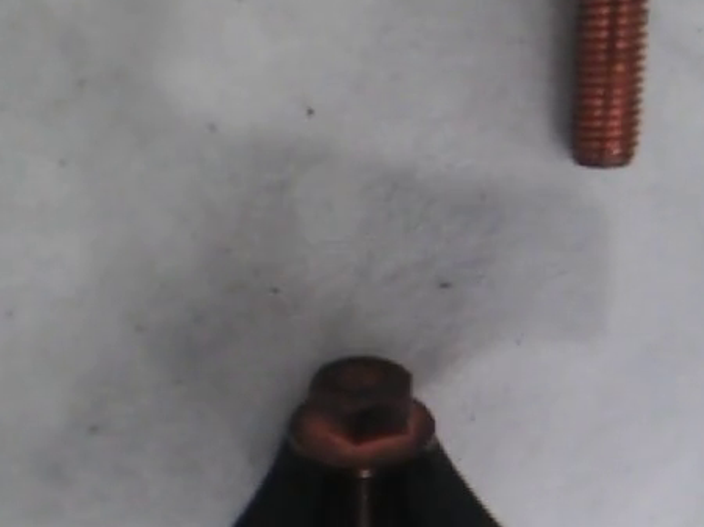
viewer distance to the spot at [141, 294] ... 0.106m.
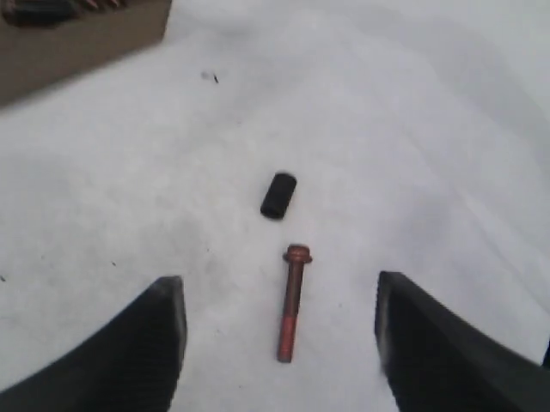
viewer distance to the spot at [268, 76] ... 0.363m.
